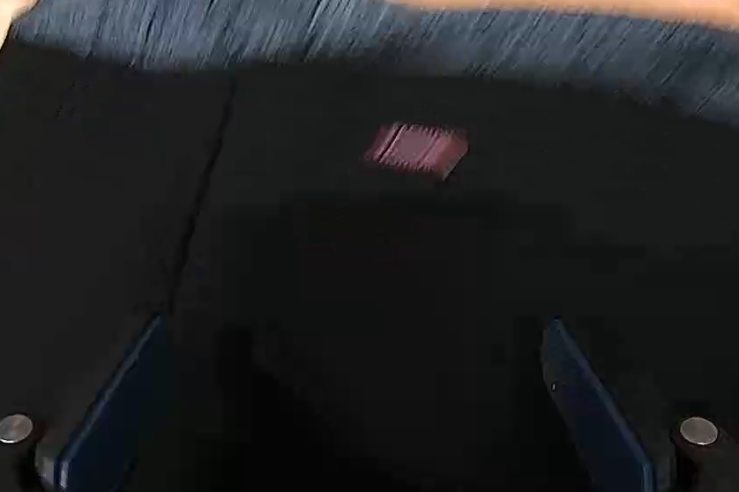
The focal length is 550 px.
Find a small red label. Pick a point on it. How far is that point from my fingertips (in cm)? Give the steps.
Where the fingertips would meet: at (352, 308), depth: about 13.1 cm
Small red label: at (417, 148), depth: about 15.1 cm
Ahead = object depth - fingertip depth = 15.1 - 13.1 = 2.0 cm
Right of the fingertips: about 1.8 cm
Down from the fingertips: about -4.0 cm
Distance = sqrt(ahead^2 + right^2 + down^2) = sqrt(2.0^2 + 1.8^2 + (-4.0)^2) = 4.8 cm
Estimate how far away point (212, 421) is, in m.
0.129
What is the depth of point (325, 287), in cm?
14.0
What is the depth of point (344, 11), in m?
0.163
